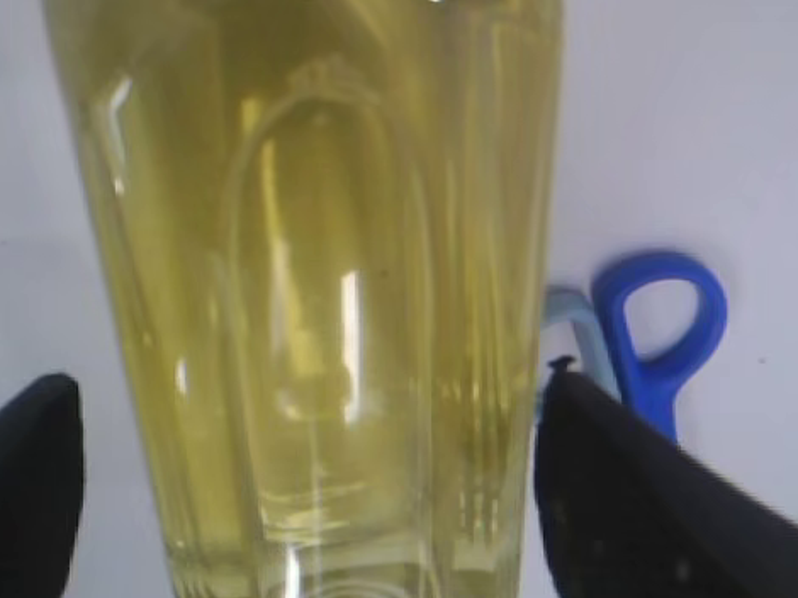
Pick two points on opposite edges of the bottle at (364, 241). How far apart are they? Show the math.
Actual span ~ 8.8 cm
Edge pixels: (99, 241), (544, 241)
Apparent span = 544 - 99 = 445 px
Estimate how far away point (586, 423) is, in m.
0.102
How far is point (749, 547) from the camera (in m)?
0.076
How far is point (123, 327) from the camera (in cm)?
16.7
